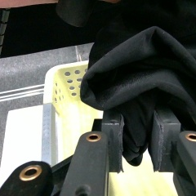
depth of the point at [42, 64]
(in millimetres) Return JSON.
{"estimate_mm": 1391}
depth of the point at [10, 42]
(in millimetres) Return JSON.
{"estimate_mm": 1197}
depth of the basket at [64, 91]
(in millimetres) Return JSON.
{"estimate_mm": 292}
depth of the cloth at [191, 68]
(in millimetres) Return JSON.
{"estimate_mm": 77}
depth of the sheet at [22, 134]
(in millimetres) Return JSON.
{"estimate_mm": 297}
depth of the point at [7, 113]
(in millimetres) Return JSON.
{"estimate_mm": 1147}
